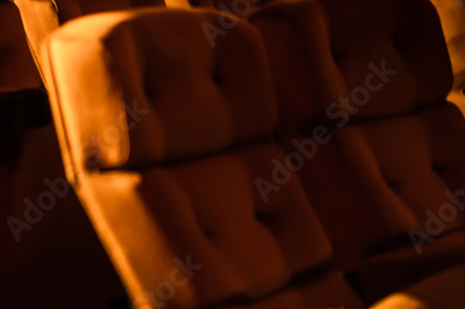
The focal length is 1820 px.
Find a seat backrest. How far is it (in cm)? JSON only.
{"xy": [185, 165], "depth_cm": 325.2}
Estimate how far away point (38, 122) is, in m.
3.755
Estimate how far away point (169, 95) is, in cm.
324.3
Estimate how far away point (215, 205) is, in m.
3.251
